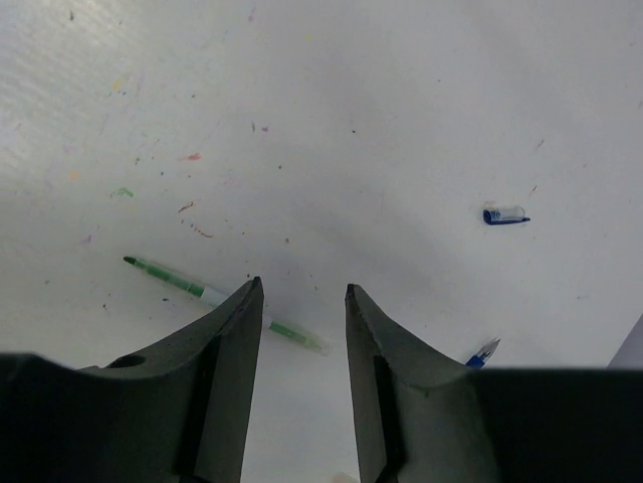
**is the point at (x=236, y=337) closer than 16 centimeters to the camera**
yes

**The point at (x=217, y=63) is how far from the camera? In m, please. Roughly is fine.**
Roughly 0.20 meters from the viewpoint.

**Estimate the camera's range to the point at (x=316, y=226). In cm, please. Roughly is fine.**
It's about 25 centimeters away.

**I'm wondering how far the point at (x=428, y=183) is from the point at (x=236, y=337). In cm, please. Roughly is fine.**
Just about 21 centimeters.

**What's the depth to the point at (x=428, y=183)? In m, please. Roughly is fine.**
Estimated at 0.27 meters.

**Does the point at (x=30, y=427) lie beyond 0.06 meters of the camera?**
no

